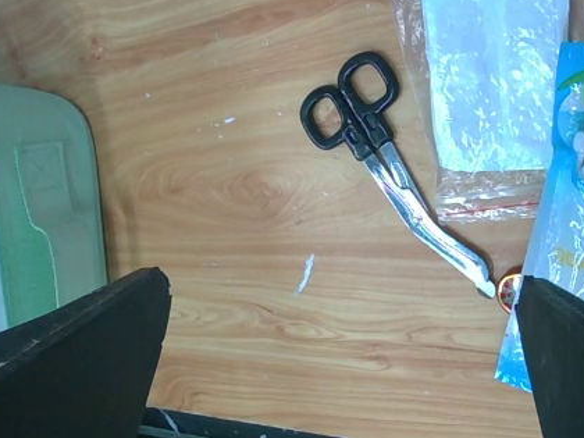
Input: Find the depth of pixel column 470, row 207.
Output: ~295 millimetres.
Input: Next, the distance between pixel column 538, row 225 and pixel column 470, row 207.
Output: ~39 millimetres.
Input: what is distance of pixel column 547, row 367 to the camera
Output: ~117 millimetres.
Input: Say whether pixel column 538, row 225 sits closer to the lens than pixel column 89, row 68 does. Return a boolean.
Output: True
